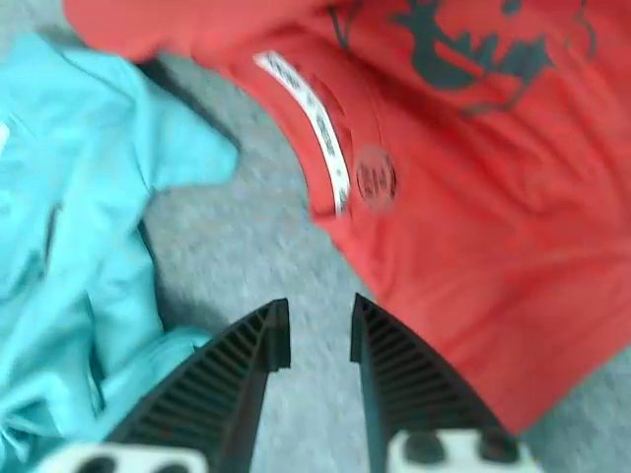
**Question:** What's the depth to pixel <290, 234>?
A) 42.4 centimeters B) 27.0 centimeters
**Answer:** B)

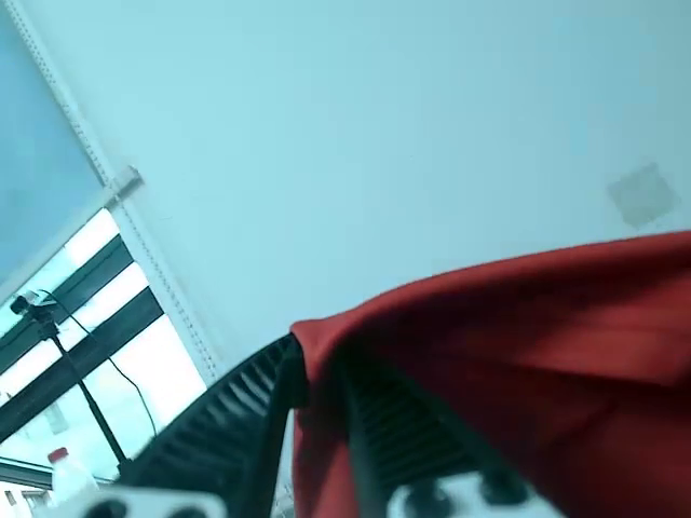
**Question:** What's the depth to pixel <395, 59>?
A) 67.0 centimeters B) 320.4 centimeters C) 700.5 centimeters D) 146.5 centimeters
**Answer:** A)

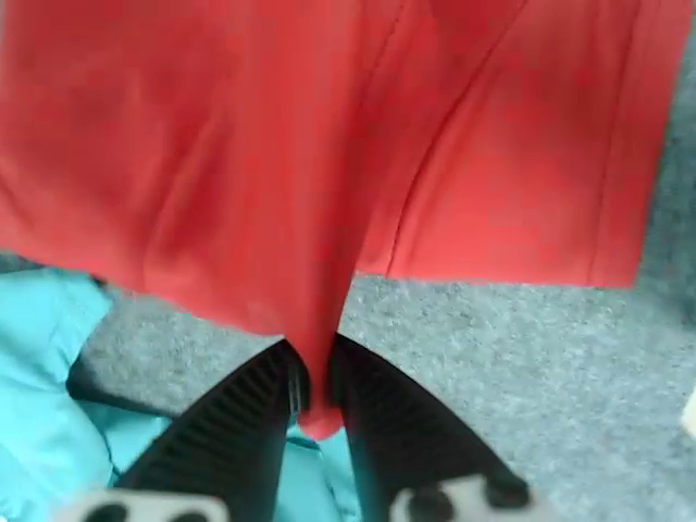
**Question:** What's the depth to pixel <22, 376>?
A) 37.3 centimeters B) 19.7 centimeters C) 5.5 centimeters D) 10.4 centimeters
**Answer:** B)

